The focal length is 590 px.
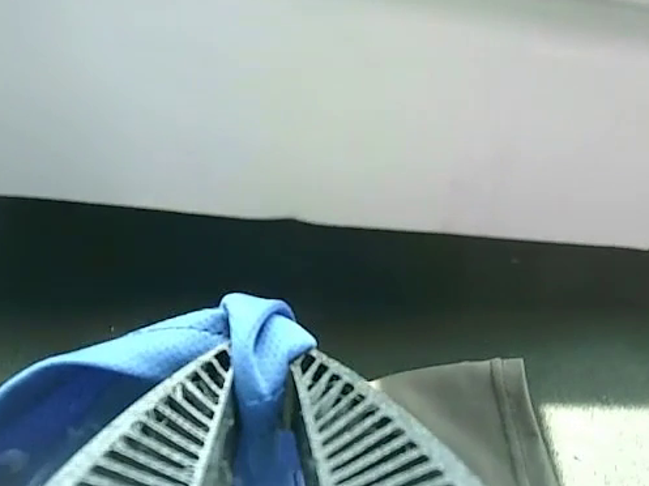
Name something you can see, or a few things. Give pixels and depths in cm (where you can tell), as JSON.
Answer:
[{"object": "blue shirt", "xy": [120, 388]}, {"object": "grey shirt", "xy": [472, 405], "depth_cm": 35.8}]

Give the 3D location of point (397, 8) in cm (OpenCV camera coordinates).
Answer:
(4.3, -13.9, 35.7)

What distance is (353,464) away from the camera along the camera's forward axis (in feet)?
0.307

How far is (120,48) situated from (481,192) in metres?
0.294

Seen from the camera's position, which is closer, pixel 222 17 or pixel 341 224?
pixel 222 17

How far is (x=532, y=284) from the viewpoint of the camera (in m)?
0.502

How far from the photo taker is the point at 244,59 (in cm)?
38.0

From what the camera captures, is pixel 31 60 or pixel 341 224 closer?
pixel 31 60

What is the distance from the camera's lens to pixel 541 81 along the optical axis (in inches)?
16.09

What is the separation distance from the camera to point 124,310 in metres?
0.419

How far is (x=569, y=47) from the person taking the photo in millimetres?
389

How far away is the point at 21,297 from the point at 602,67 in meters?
0.425

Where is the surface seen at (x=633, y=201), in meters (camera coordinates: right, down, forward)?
(0.255, -0.034, 0.506)

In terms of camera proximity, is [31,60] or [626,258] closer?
[31,60]

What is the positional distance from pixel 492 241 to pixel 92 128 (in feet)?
1.122

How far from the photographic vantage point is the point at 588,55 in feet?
1.293

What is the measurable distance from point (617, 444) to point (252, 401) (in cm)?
38.5

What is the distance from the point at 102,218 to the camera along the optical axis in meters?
0.467
